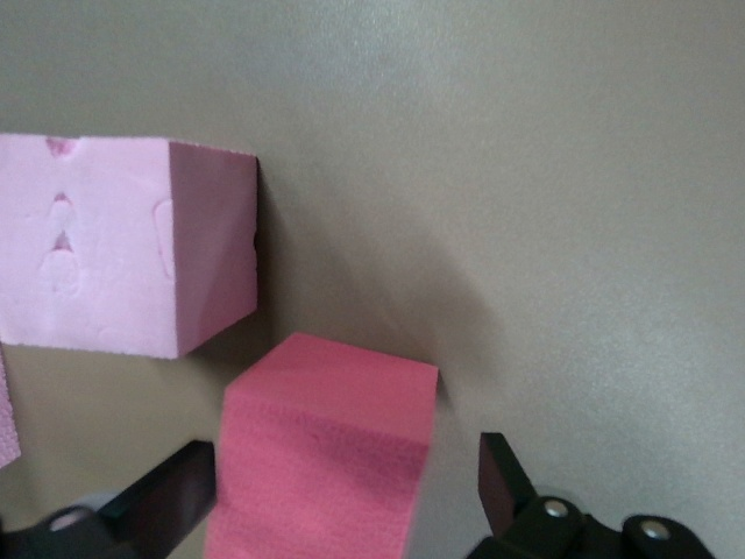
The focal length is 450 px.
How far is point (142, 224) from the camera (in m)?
0.123
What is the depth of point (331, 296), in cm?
18.1
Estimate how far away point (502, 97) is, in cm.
16.0
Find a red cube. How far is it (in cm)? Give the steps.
Position in the image: (326, 453)
Endpoints: (219, 442), (423, 468)
Size in the image = √((423 − 219)² + (468 − 442)²) = 206 px
True size ≈ 5.9 cm
Distance from the camera = focal length × true size ÷ size in the image = 450 × 5.9 ÷ 206 = 12.9 cm
